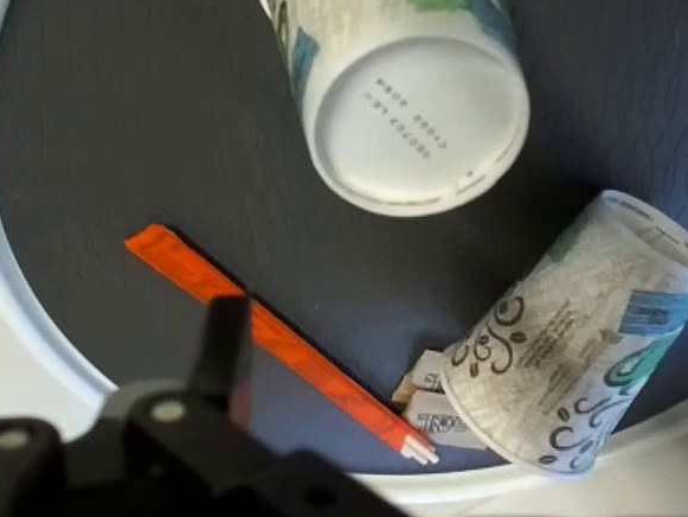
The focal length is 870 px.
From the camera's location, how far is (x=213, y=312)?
0.486 ft

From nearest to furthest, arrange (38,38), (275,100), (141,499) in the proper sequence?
1. (141,499)
2. (38,38)
3. (275,100)

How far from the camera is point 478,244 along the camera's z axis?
1.373 feet

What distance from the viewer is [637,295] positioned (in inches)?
14.28

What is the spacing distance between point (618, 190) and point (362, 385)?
0.172m

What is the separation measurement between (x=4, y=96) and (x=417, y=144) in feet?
0.642

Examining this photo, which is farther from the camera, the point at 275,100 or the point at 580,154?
the point at 580,154

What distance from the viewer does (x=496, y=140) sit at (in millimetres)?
236

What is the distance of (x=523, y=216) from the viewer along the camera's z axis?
16.05 inches

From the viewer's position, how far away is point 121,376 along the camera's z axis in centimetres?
46.3

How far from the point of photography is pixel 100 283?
418 mm

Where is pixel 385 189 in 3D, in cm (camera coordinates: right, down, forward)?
(1.2, -2.0, 24.4)

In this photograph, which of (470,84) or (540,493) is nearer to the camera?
(470,84)

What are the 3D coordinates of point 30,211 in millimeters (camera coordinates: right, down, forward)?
(-141, -21, 386)

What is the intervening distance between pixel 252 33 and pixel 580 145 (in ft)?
0.498

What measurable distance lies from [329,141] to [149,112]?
15.0 cm

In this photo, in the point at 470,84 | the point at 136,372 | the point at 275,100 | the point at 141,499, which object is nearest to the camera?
the point at 141,499

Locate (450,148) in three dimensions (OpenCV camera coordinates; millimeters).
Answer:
(29, -30, 237)

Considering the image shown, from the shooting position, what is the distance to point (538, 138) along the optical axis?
378 millimetres

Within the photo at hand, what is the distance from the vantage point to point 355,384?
0.474 m

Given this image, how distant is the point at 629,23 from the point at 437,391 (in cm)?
21.1

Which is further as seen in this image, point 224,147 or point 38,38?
point 224,147

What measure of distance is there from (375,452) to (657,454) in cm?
18.5
